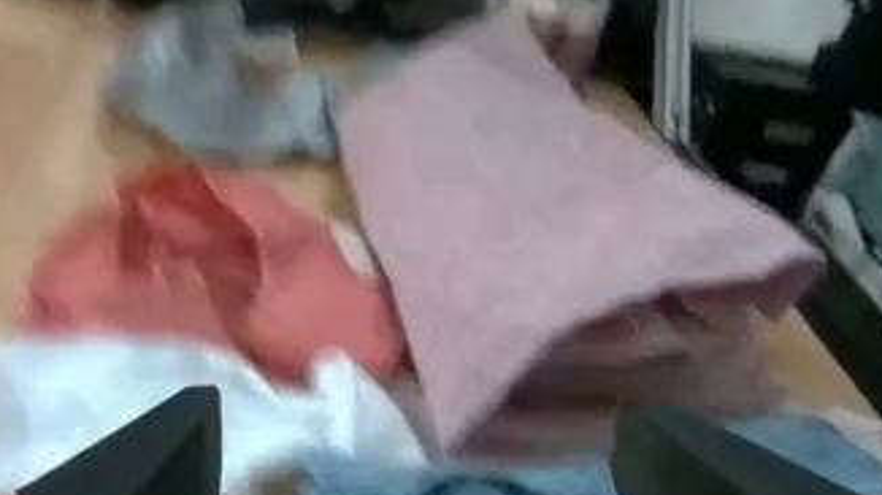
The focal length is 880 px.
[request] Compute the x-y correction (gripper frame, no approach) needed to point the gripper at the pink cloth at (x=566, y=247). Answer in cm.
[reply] right 8.0 and down 4.9
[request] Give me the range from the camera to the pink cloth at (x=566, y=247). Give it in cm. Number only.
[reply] 35.6
